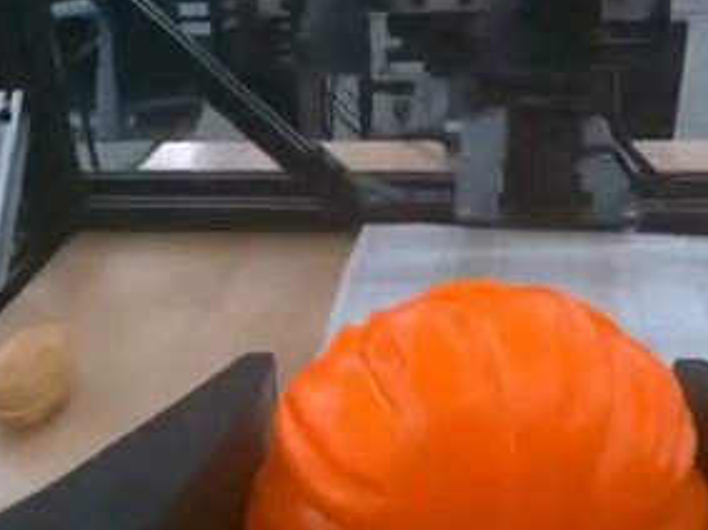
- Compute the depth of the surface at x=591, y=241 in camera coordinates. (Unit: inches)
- 21.4 inches
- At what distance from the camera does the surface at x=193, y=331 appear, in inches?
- 19.4 inches
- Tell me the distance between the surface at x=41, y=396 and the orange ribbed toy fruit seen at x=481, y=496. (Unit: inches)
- 14.9 inches
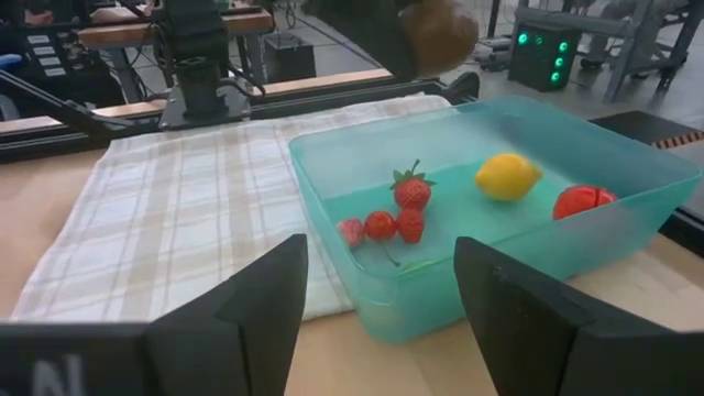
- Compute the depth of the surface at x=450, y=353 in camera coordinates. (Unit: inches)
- 8.6 inches
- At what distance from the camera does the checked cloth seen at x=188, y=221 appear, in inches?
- 13.2 inches
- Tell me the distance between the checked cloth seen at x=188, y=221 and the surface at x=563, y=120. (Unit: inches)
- 14.5 inches
